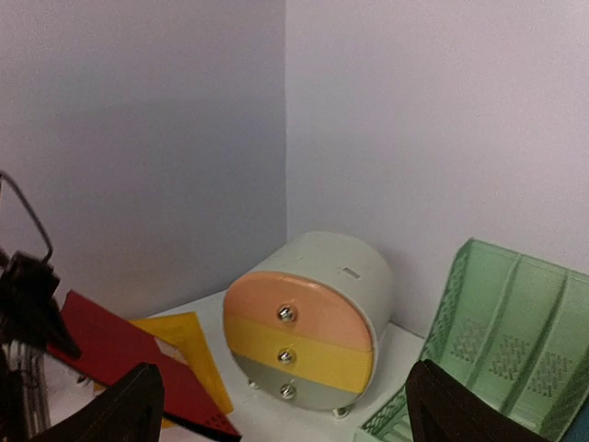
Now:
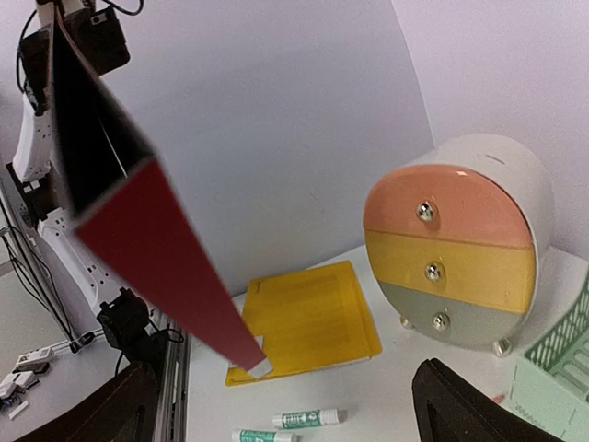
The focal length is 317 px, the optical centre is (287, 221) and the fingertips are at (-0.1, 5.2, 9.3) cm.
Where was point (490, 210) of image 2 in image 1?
[342, 322]
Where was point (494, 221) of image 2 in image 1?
[344, 330]
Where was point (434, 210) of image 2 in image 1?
[294, 313]
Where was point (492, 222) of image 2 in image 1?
[343, 330]
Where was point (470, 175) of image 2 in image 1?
[329, 294]
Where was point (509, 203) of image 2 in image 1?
[358, 320]
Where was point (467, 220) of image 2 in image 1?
[322, 325]
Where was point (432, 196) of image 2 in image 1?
[293, 302]
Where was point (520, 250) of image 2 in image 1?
[362, 352]
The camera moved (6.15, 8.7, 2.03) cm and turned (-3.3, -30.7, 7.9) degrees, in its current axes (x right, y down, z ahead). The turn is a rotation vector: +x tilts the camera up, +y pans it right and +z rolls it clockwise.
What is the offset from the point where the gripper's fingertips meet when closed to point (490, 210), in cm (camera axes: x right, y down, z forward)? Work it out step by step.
In image 1: (342, 322)
Lens distortion: too large to triangulate
Depth by eye ≈ 25.0 cm
Right of the camera ≈ 18.6 cm
Down from the camera ≈ -1.0 cm
From the fingertips = (right, down, depth) − fingertips = (18.6, -1.0, 25.0) − (-0.1, 5.2, 9.3) = (18.7, -6.2, 15.7) cm
Between the fingers? no
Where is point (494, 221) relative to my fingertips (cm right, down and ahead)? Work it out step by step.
In image 1: (344, 330)
Lens distortion: too large to triangulate
Depth by eye ≈ 25.0 cm
Right of the camera ≈ 19.1 cm
Down from the camera ≈ 0.0 cm
From the fingertips = (right, down, depth) − fingertips = (19.1, 0.0, 25.0) − (-0.1, 5.2, 9.3) = (19.2, -5.2, 15.7) cm
Between the fingers? no
